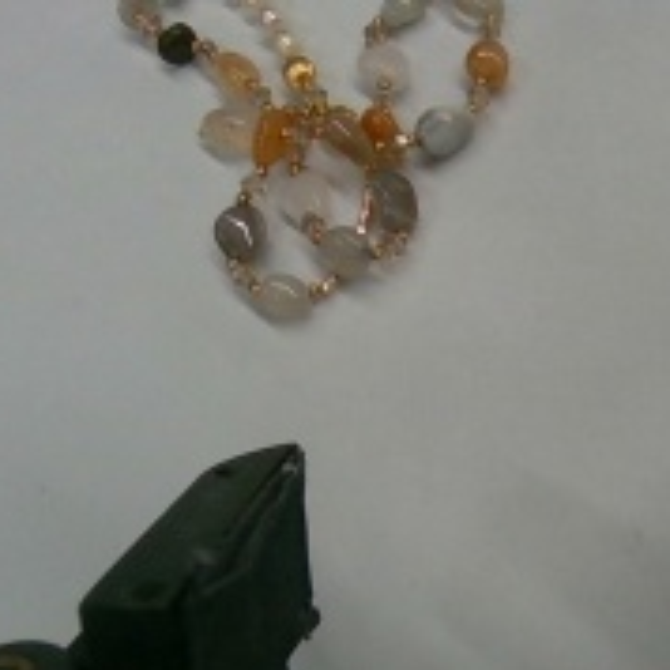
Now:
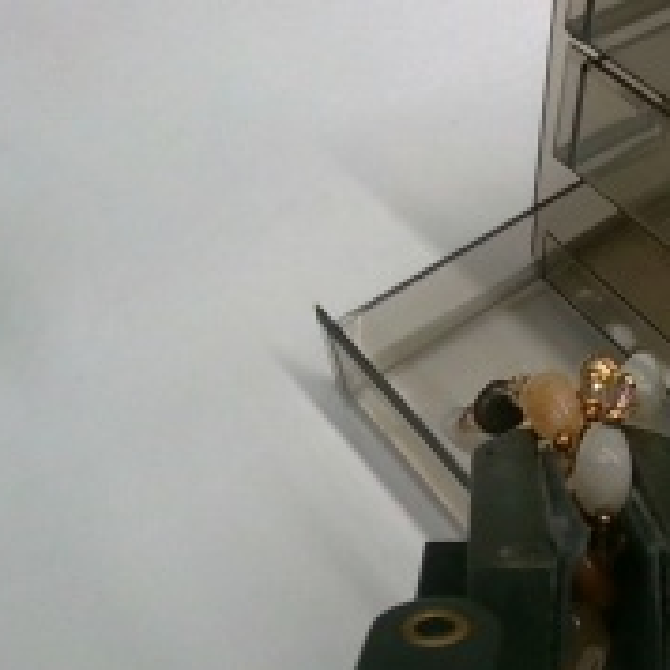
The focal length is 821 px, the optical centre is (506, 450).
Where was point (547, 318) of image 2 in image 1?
out of view
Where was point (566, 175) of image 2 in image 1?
out of view
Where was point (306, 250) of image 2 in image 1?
out of view
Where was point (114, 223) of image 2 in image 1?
out of view
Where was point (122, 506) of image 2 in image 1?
out of view
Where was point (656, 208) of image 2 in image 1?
out of view
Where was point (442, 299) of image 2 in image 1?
out of view
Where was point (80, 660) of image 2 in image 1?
out of view
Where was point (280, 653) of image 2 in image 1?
out of view
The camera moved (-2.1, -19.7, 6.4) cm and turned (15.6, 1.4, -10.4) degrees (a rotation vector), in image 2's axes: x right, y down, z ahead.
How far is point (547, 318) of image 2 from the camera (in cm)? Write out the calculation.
In image 1: out of view, so can't triangulate
Depth ≈ 22.5 cm
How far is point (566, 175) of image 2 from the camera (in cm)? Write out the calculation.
In image 1: out of view, so can't triangulate
Depth ≈ 21.0 cm
